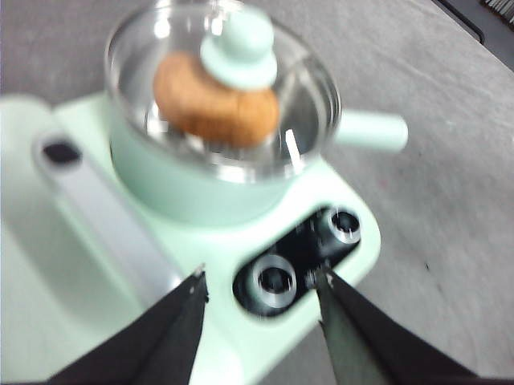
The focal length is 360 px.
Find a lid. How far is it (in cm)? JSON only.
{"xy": [163, 28], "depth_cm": 25.1}
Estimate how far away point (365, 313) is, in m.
0.088
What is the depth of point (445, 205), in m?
0.461
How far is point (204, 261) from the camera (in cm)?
26.4
